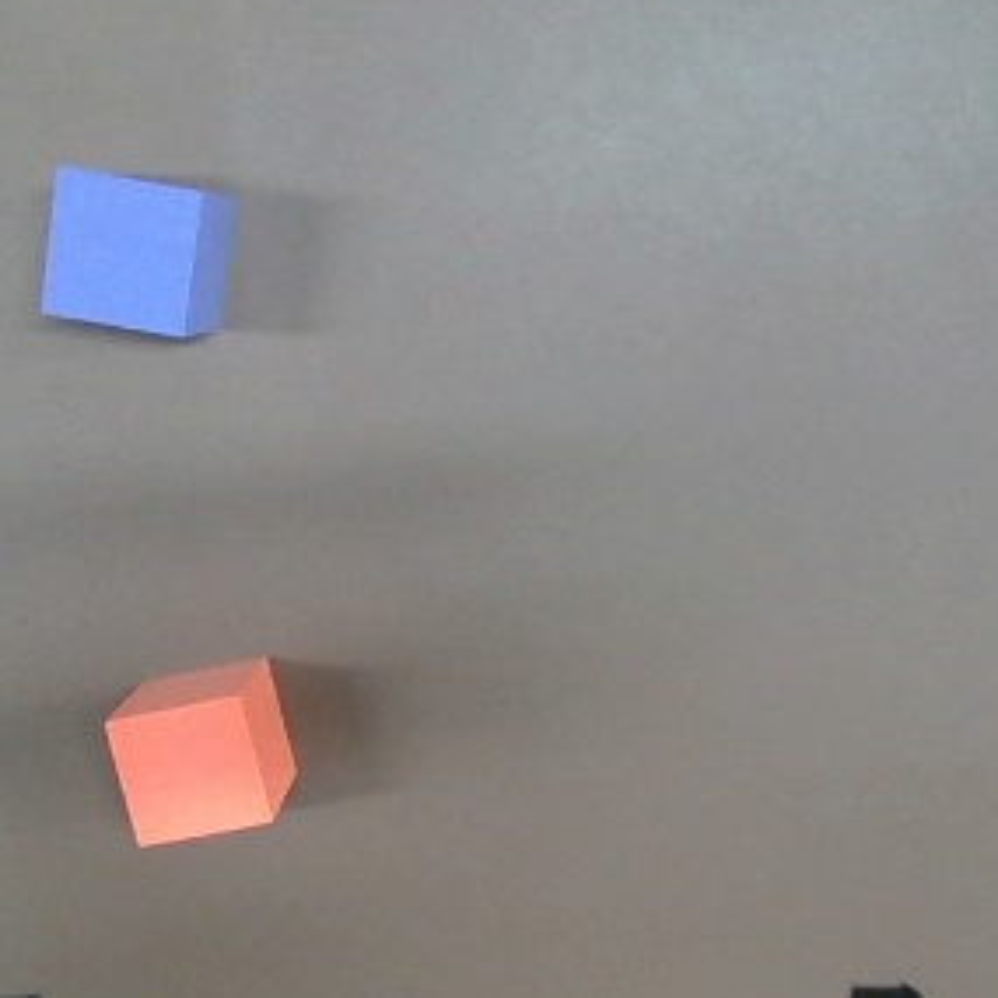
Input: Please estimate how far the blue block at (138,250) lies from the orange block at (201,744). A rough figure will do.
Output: 21 cm.
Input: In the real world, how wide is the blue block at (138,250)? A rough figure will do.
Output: 7 cm.
